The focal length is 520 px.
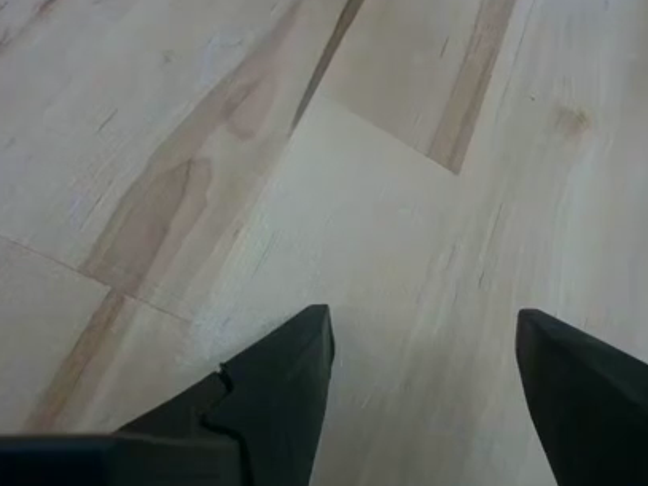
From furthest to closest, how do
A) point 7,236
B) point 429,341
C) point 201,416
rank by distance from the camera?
point 429,341, point 7,236, point 201,416

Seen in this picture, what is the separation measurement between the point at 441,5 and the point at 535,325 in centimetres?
10.8

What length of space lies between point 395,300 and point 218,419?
65 millimetres

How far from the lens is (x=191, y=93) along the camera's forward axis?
0.12m

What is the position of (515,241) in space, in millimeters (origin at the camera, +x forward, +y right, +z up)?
(139, 53, 0)

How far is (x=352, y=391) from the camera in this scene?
0.367ft

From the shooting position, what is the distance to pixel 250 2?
130 mm

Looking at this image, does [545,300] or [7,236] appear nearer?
[7,236]

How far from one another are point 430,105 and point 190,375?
0.09 m

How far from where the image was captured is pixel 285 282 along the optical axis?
0.373 ft

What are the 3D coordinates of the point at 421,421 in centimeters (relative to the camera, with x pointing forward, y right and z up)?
(11.5, 2.2, -4.0)

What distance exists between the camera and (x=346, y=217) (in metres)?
0.12

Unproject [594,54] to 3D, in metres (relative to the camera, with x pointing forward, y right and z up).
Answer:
(0.176, 0.098, 0.068)

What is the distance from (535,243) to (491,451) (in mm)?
58

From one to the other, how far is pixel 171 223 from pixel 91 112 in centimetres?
2.8

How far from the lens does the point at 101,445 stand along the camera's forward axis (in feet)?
0.12

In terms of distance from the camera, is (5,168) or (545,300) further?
(545,300)

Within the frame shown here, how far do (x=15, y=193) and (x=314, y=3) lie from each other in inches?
3.35

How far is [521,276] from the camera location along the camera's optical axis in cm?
13.7

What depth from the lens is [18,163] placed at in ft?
0.34

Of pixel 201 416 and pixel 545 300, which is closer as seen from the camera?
pixel 201 416

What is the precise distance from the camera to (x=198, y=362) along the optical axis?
103mm

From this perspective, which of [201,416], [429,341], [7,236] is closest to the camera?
[201,416]
